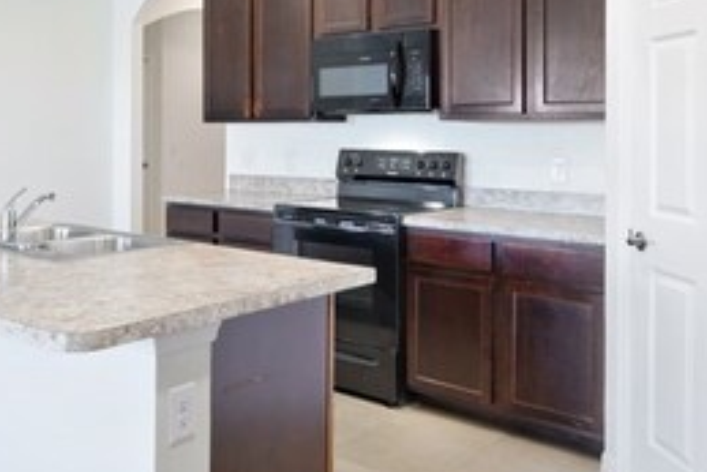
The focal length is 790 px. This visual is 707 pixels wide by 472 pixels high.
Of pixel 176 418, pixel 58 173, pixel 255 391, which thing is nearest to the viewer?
pixel 176 418

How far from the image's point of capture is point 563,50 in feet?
11.4

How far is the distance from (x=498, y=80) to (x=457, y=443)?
158 cm

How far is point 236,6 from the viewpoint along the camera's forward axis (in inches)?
183

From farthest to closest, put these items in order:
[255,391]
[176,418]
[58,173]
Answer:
[58,173], [255,391], [176,418]

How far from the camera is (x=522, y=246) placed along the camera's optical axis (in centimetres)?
337

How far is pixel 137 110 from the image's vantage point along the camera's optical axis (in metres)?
5.68

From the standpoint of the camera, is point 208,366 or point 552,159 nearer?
point 208,366

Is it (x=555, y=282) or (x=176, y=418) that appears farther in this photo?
(x=555, y=282)

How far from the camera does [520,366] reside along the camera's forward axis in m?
3.45

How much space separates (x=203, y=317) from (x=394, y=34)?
2.64 metres

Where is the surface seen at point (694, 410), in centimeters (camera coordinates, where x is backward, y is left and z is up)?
(-265, -99, -50)

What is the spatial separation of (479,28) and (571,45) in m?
0.45

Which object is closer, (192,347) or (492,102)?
(192,347)

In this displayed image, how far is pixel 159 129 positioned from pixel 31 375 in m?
5.27

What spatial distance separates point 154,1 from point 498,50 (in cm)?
313

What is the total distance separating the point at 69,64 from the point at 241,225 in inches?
80.8

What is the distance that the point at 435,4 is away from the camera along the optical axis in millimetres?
3840

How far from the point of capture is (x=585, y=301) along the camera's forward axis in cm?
328

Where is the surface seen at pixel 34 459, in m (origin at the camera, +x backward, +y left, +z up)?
(-1.98, 0.82, -0.56)

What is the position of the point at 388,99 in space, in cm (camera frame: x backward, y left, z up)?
(-396, -16, 69)

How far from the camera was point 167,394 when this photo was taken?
1721mm

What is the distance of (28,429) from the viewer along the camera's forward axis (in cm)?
198
